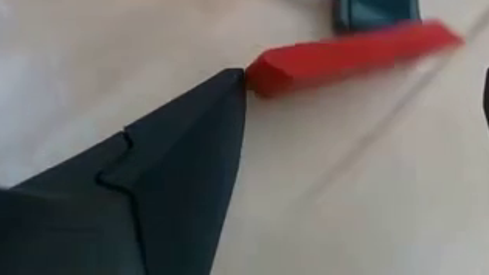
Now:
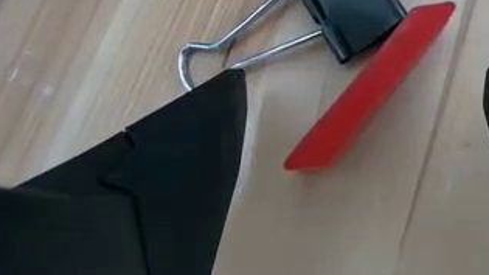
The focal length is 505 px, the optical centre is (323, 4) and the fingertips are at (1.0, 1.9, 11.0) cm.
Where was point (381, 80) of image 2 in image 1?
[366, 57]
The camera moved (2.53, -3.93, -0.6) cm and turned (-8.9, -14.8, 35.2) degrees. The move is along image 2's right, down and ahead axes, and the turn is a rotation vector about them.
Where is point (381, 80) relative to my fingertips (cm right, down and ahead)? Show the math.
Same point in image 1: (366, 57)
Lens distortion: small
Without the rotation = (366, 57) rotated by (8.9, 14.8, -35.2) degrees = (496, -94)
Shift in y = -94 - 80 = -174 px
Pixels from centre = -94 - 4 = -98 px
Depth = (focal length · move down - pixels from centre · move ahead) / shift = (505 · (-3.93) - (-98) · (-0.6)) / (-174) = (-1984.65 - 58.8) / (-174) = -2043.45 / (-174) = 11.7 cm
Right of the camera = (x - centre x) · depth / focal length = (381 - 323) · 11.7 / 505 = 1.3 cm
Down from the camera = (y - centre y) · depth / focal length = (80 - 4) · 11.7 / 505 = 1.8 cm
Offset = (right, down, depth) - fingertips = (1.3, 1.8, 11.7) - (1.0, 1.9, 11.0) = (0.3, -0.1, 0.7) cm
Between the fingers? maybe
